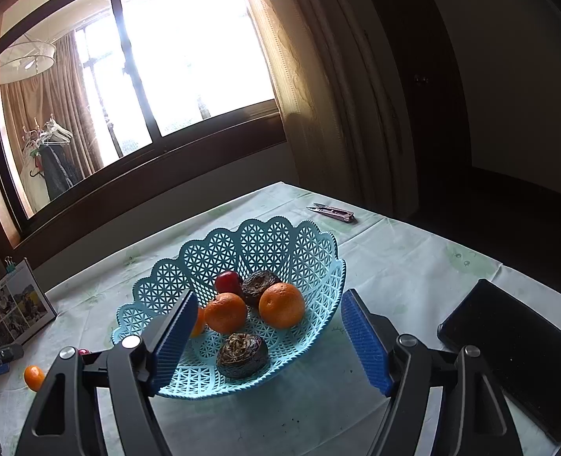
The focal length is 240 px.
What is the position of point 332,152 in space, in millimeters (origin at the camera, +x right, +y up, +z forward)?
(177, 254, 772)

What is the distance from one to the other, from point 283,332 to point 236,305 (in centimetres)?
4.6

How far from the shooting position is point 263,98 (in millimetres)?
876

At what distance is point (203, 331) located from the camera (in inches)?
8.31

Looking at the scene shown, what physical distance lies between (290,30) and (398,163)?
0.657 metres

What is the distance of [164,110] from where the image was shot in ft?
2.373

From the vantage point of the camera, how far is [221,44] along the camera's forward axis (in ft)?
2.384

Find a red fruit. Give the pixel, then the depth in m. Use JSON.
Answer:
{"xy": [229, 282], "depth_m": 0.245}

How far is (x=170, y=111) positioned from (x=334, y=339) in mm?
873

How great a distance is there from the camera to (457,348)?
0.388ft

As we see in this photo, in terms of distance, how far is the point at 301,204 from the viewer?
0.430 m

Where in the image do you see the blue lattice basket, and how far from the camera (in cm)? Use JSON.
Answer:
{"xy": [309, 257], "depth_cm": 22.9}

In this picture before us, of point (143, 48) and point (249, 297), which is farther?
point (143, 48)

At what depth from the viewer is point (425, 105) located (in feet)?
3.725

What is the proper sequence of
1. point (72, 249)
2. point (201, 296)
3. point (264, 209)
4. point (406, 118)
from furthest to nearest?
point (406, 118), point (72, 249), point (264, 209), point (201, 296)

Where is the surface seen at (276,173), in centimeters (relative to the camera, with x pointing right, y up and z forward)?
(-1.4, 19.4, 84.5)

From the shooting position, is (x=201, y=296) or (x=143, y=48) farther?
(x=143, y=48)

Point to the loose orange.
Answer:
[34,377]

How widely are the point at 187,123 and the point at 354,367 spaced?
2.900 ft

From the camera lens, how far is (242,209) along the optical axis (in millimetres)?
491
